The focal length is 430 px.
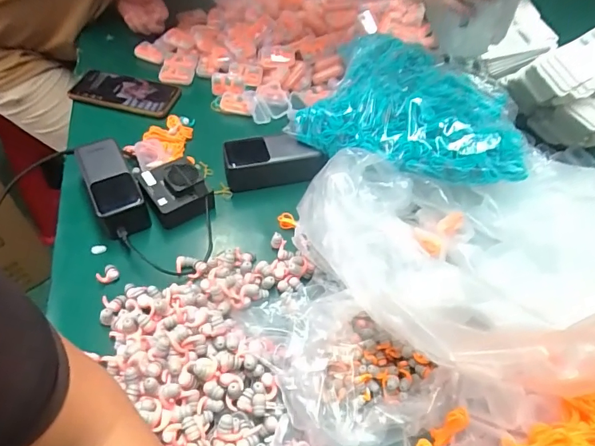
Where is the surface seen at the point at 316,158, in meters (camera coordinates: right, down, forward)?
(0.025, -0.085, 0.560)

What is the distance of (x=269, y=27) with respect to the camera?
0.672 m

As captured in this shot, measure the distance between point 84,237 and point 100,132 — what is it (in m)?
0.275

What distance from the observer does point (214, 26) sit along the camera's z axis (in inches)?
29.06

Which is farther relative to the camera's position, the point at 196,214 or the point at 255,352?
the point at 196,214

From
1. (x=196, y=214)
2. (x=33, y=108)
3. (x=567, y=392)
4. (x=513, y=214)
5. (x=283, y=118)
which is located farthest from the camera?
(x=33, y=108)

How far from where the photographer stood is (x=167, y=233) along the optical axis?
54.4 centimetres

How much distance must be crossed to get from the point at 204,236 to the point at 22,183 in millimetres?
1059

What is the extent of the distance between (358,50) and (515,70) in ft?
0.920

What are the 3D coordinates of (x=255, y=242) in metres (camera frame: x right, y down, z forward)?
(-0.053, 0.025, 0.539)

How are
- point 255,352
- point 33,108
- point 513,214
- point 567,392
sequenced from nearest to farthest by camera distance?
point 567,392 → point 255,352 → point 513,214 → point 33,108

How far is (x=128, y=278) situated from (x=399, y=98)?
39.9 centimetres

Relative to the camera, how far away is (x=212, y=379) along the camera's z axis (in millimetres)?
387

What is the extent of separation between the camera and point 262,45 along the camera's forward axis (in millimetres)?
674

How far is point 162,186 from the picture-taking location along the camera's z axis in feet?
1.748

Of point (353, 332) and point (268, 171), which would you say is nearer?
point (353, 332)

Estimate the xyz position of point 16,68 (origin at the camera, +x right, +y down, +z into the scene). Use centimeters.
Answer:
(-55.4, -30.4, 84.0)

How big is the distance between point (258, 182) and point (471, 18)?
364mm

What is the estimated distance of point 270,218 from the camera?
1.815 ft

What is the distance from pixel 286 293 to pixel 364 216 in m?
0.133

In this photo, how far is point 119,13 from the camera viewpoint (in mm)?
796

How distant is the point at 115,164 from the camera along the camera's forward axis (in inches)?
20.91

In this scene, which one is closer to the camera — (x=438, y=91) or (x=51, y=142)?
(x=438, y=91)
